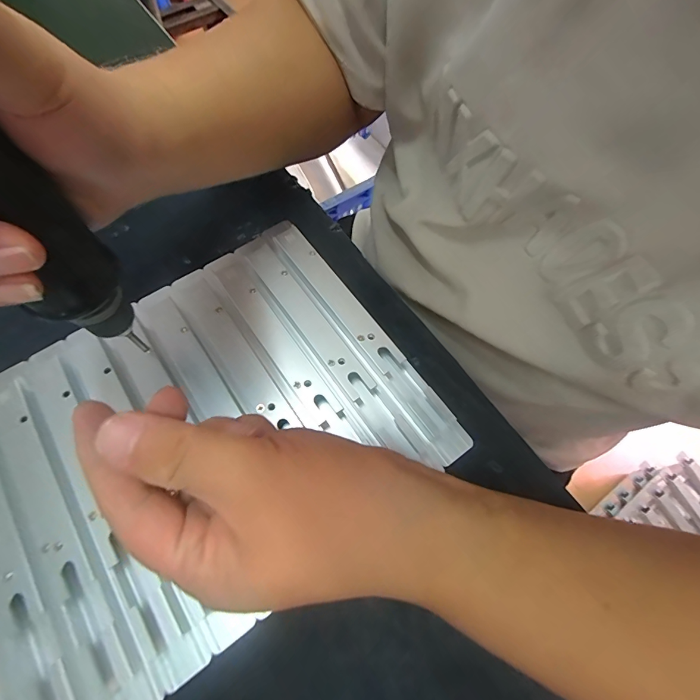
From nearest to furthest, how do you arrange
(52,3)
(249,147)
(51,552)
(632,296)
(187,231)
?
(632,296) → (51,552) → (249,147) → (187,231) → (52,3)

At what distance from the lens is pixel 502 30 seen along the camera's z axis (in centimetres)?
17.3

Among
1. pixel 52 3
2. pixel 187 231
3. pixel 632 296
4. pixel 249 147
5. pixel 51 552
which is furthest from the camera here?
pixel 52 3

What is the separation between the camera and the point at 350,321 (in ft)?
0.845

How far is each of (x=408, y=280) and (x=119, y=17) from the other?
66.7 cm

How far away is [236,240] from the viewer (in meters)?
0.300

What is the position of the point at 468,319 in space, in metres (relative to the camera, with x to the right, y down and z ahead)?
(0.080, -0.021, 0.257)

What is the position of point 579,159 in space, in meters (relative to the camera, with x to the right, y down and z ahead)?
(0.111, -0.092, 0.184)

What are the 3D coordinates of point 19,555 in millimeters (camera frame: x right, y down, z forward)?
(-173, 108, 200)

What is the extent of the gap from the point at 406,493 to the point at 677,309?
0.140 m

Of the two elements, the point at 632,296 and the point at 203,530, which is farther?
the point at 632,296

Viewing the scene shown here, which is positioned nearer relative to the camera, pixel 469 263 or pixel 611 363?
pixel 611 363

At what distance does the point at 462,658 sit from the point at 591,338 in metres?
0.179

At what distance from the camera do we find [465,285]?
10.15 inches

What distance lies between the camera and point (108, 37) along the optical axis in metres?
0.580

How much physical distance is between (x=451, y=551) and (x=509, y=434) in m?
0.129

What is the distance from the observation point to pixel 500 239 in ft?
0.800

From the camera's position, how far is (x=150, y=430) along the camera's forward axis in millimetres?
143

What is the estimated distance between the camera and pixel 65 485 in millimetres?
214

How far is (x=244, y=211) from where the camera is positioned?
31.2 centimetres

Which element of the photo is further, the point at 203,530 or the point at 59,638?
the point at 59,638

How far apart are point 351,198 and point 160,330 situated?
437 millimetres

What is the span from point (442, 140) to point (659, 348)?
0.546 ft
